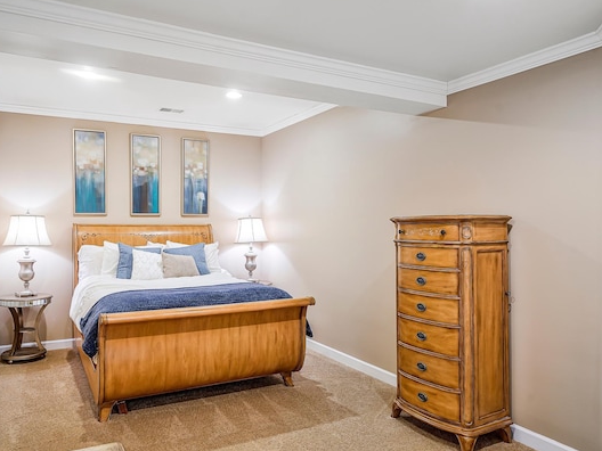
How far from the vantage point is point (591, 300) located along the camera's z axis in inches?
107

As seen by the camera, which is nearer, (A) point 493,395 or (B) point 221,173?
(A) point 493,395

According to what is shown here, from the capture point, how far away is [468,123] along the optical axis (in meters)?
3.40

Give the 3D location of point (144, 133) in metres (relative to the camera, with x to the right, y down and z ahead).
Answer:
(-1.83, -1.07, 5.41)

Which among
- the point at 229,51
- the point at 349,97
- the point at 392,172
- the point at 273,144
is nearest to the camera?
the point at 229,51

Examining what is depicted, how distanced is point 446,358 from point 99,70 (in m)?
3.26

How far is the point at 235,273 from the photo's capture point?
19.6ft

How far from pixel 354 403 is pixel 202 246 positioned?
2.49m

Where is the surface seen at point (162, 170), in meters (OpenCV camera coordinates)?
(-1.66, -0.66, 5.53)

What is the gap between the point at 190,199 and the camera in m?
5.73

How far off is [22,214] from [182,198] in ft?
5.72

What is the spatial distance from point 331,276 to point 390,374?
117 centimetres

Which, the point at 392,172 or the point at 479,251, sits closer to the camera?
the point at 479,251

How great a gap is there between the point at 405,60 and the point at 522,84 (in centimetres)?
75

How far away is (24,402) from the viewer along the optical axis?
11.1ft

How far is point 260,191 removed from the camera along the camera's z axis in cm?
616

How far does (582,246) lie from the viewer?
2747 mm

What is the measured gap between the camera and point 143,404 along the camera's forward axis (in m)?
3.44

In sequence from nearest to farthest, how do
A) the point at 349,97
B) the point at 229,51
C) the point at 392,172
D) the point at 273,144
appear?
the point at 229,51 < the point at 349,97 < the point at 392,172 < the point at 273,144

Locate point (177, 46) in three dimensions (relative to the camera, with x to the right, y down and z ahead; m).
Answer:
(-0.68, -0.99, 2.54)

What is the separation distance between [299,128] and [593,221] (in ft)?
10.7

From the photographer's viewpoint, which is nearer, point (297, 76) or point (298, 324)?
point (297, 76)

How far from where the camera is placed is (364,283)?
4303 millimetres
